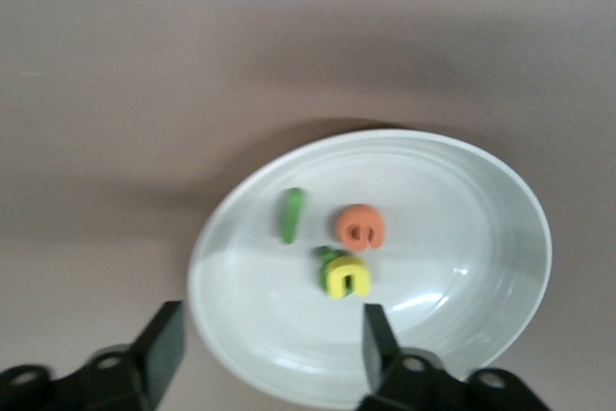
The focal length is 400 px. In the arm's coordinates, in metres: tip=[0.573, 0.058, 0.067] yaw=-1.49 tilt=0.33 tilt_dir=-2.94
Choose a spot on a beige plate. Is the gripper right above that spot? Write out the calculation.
Beige plate: at (488, 192)
Spot straight below the gripper: (276, 228)
Offset right in the image ≈ 0.114 m
Offset up in the image ≈ 0.023 m
Image right, in the arm's axes = (cos(yaw), sin(yaw)) = (cos(-1.49), sin(-1.49)) = (0.081, -0.997)
Image up, in the arm's axes = (-sin(yaw), cos(yaw)) = (0.997, 0.081)
Move = offset right × image right + offset up × image up = 0.114 × (0.081, -0.997) + 0.023 × (0.997, 0.081) = (0.032, -0.112) m
New position = tip + move = (0.573, 0.058) + (0.032, -0.112) = (0.605, -0.054) m
Length of the move = √(0.032² + (-0.112)²) = 0.116 m
Lined up (within 0.02 m)? 0.116 ≥ 0.02, so no
